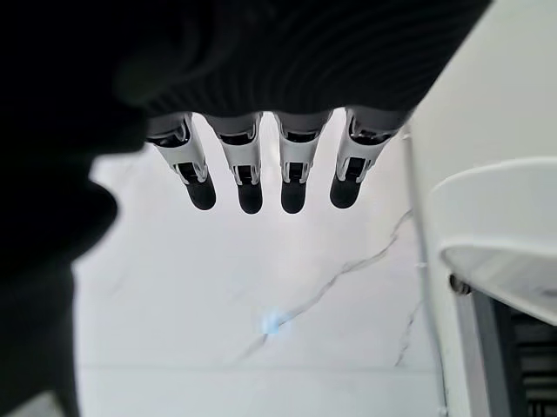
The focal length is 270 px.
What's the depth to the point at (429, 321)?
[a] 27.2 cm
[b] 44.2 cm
b
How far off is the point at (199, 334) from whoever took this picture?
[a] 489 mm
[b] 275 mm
a
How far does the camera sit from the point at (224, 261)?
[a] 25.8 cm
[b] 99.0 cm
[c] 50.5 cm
c
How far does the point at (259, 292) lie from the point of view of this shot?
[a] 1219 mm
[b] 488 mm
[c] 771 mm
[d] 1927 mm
b
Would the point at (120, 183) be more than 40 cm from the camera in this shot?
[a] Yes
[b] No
a
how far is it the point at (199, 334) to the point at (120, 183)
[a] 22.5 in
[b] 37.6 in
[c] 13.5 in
c
